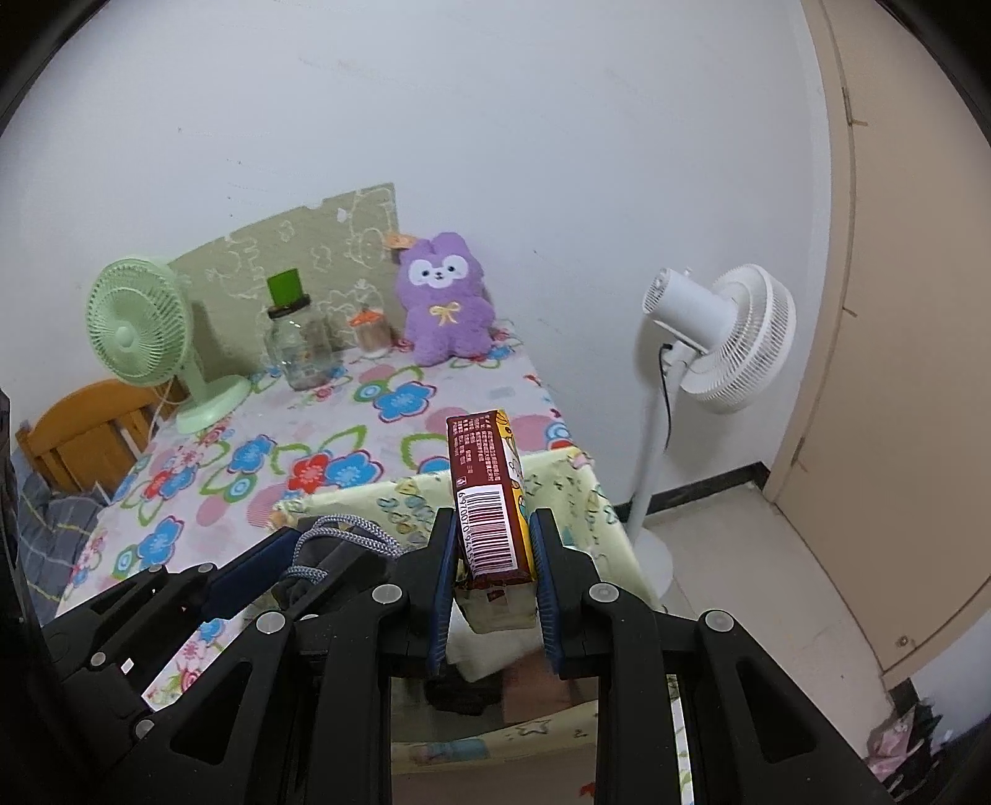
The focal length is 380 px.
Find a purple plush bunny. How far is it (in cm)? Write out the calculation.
Location: (438, 283)
Edges: (404, 305), (483, 289)
Apparent size = √((483 − 404)² + (305 − 289)²) = 81 px
True size ≈ 12.3 cm
Distance from the camera = focal length × true size ÷ apparent size = 380 × 12.3 ÷ 81 = 57.7 cm
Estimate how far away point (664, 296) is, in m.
0.534
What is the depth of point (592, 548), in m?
0.188
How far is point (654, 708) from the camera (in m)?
0.045
